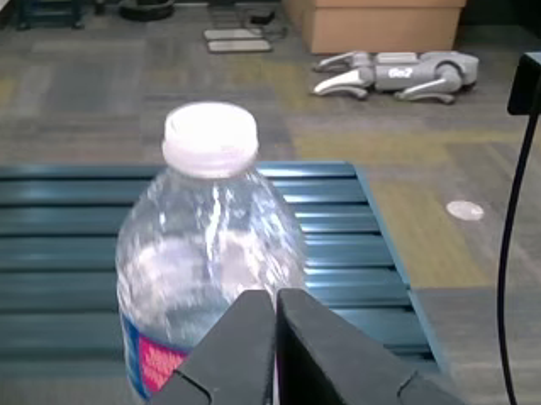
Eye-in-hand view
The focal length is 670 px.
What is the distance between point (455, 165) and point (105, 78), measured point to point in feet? 5.2 feet
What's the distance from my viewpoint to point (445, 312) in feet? 5.8 feet
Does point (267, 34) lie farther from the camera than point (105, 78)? yep
